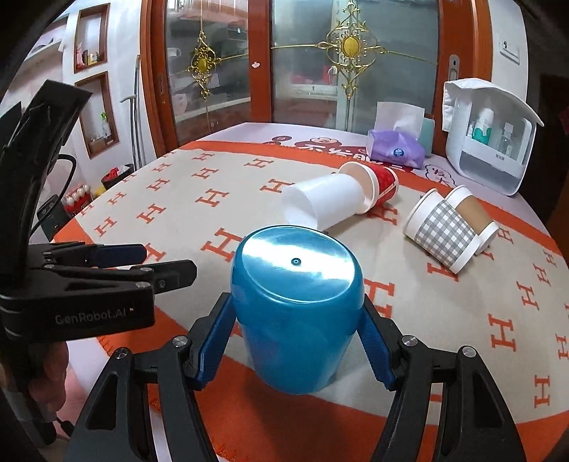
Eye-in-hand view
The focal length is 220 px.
**Which direction, right or left in the image, do you nudge the blue cup at (297, 284) to move it farther from the purple tissue pack?**
Left.

**For a vector drawn from the purple tissue pack to the blue cup at (297, 284) in image coordinates, does its horizontal component point right or left?**
Left.

**Someone sees this photo directly on a screen. Which half, right or left, should they look at to find the part of the H-patterned cloth at (192, 204)?**
Left.

**Should the photographer's focus distance for the purple tissue pack be set farther or nearer compared with that for the blue cup at (297, 284)?**
Farther.

**Using a heat-style depth colormap where near is light and far is dark, would the purple tissue pack or the blue cup at (297, 284) be the lighter patch? Answer the blue cup at (297, 284) or the purple tissue pack.**
The blue cup.

**Scanning upward from the bottom edge of the image, which of the purple tissue pack or the blue cup at (297, 284) do you hit first?**
The blue cup.

